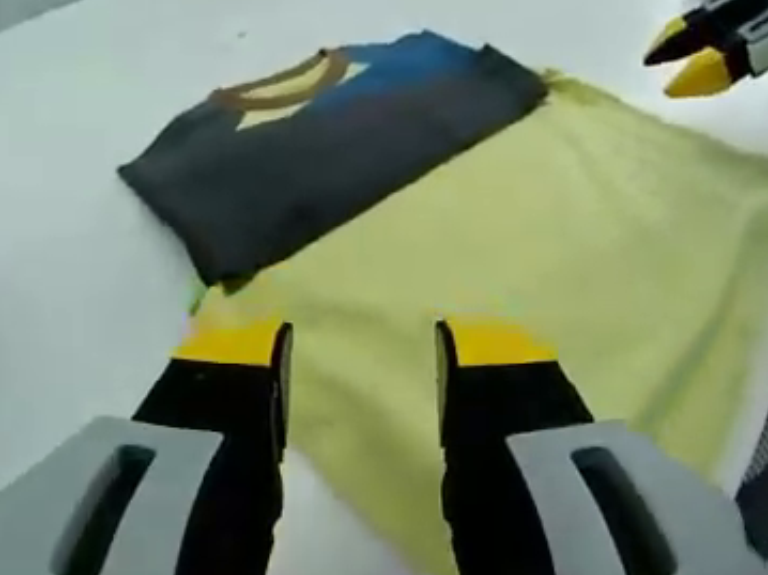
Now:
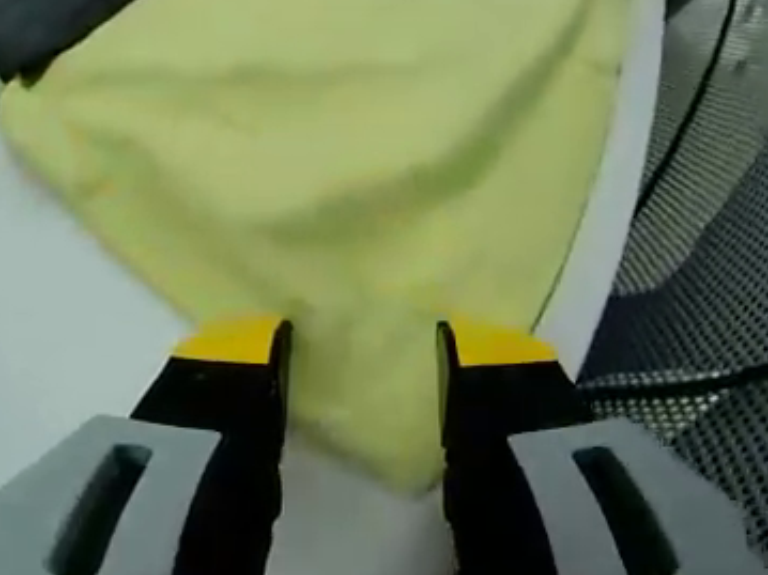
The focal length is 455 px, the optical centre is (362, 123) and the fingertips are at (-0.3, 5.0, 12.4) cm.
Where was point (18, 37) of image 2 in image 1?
[215, 234]
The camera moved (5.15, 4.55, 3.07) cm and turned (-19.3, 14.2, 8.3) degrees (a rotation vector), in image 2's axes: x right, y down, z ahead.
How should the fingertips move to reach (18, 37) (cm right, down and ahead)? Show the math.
In image 1: (215, 234)
Lens distortion: too large to triangulate
Depth by eye ~ 19.1 cm
Right of the camera ~ -18.7 cm
Down from the camera ~ -4.7 cm
From the fingertips = (right, down, depth) - fingertips = (-18.7, -4.7, 19.1) - (-0.3, 5.0, 12.4) = (-18.4, -9.7, 6.7) cm
Between the fingers? no
